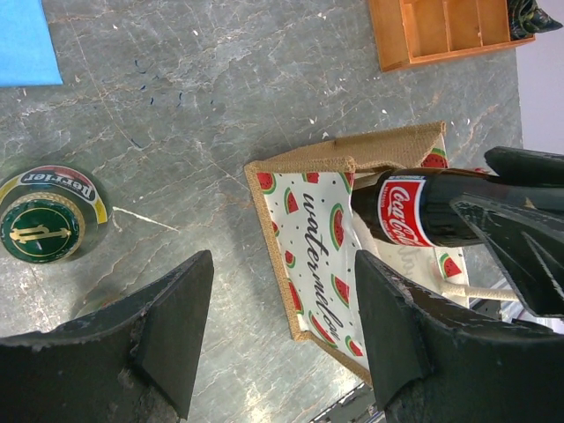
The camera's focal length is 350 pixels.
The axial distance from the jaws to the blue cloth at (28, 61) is 17.7 centimetres.
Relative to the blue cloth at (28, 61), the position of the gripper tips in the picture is lower.
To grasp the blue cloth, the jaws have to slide left.
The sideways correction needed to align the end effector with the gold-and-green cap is 8.9 centimetres to the left.
